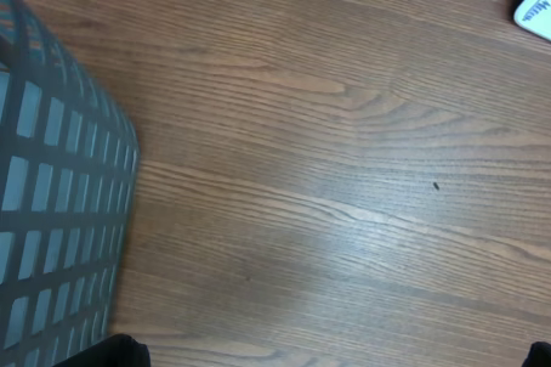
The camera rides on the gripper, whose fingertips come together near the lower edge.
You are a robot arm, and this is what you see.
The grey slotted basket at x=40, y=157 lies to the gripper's left.
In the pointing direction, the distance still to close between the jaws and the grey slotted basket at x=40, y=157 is 5.1 in.
